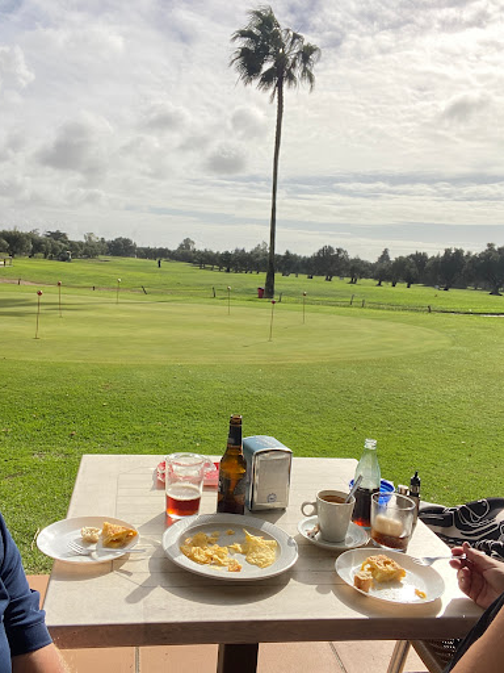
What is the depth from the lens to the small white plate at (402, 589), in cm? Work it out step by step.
Edges: (335, 566), (444, 588)
Actual size parallel to the image plane ≈ 32.2 cm
Apparent size = √((444 - 335)² + (588 - 566)²) = 111 px
Focal length ≈ 560 px
Distance = focal length · actual size / apparent size = 560 · 32.2 / 111 = 162.5 cm
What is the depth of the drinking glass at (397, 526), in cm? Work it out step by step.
Edges: (395, 492), (395, 550)
Actual size parallel to the image plane ≈ 18.7 cm
Apparent size = 550 - 492 = 58 px
Distance = focal length · actual size / apparent size = 560 · 18.7 / 58 = 180.6 cm
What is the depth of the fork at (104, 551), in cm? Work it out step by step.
Edges: (68, 543), (145, 552)
Actual size parallel to the image plane ≈ 22.6 cm
Apparent size = √((145 - 68)² + (552 - 543)²) = 78 px
Distance = focal length · actual size / apparent size = 560 · 22.6 / 78 = 162.3 cm
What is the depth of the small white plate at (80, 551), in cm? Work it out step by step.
Edges: (35, 540), (138, 540)
Actual size parallel to the image plane ≈ 30.4 cm
Apparent size = 138 - 35 = 103 px
Distance = focal length · actual size / apparent size = 560 · 30.4 / 103 = 165.3 cm
